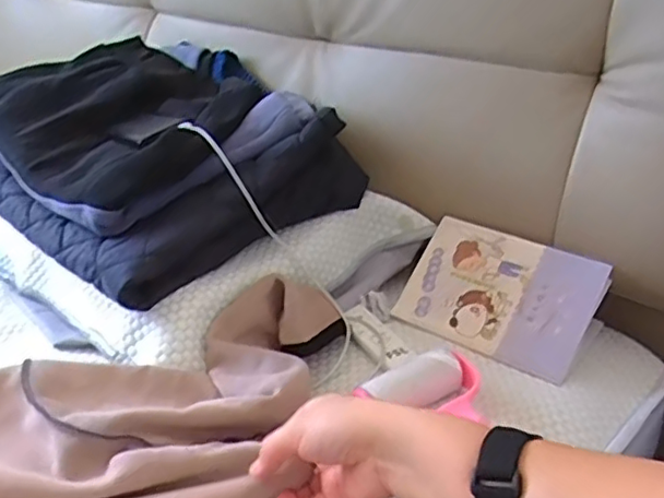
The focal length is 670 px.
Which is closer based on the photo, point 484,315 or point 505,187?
point 484,315

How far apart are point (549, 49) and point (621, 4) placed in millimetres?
126

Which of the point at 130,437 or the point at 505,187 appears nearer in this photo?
the point at 130,437

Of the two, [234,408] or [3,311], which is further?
[3,311]

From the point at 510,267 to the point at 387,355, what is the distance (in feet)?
0.598

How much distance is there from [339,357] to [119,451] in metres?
0.254

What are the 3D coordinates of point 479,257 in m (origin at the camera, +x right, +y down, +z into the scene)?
(0.170, 0.009, 0.763)

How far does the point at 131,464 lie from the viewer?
485 millimetres

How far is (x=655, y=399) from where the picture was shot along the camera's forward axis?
2.147 ft

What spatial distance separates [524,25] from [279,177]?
1.185 feet

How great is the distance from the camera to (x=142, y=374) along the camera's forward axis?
0.588m

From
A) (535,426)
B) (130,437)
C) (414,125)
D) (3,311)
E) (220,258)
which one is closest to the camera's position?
(130,437)

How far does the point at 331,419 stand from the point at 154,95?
597mm

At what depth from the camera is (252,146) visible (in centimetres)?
72.0

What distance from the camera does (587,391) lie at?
65.9cm

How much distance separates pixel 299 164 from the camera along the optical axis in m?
0.721

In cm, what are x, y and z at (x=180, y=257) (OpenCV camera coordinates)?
(-14.8, 0.8, 65.6)

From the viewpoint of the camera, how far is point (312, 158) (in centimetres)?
72.6

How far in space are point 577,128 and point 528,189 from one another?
11.4cm

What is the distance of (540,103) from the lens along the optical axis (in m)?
0.723

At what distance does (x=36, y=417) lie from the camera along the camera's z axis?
1.761 ft

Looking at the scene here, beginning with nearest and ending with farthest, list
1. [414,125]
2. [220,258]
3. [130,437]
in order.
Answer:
[130,437] → [220,258] → [414,125]

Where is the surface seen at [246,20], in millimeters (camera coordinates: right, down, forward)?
(-130, -347, 1014)
